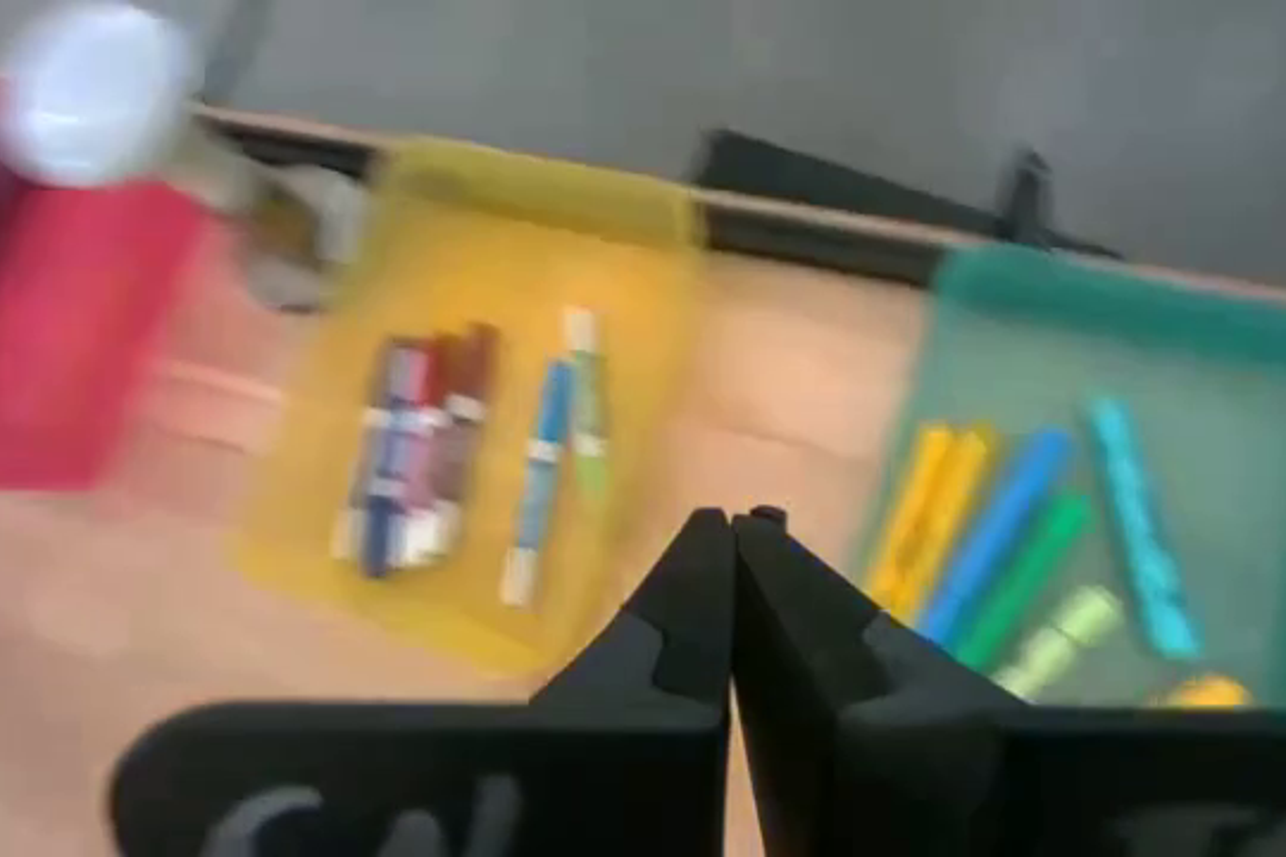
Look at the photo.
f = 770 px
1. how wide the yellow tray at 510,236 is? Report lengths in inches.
Maybe 7.8 inches.
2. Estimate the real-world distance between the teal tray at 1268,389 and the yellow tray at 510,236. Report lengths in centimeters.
Approximately 41.0 centimeters.
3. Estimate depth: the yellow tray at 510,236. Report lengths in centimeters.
About 48.2 centimeters from the camera.
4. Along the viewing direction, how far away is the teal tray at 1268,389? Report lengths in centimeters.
About 35.2 centimeters.
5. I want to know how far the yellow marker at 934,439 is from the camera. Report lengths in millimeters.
Looks like 382 millimeters.
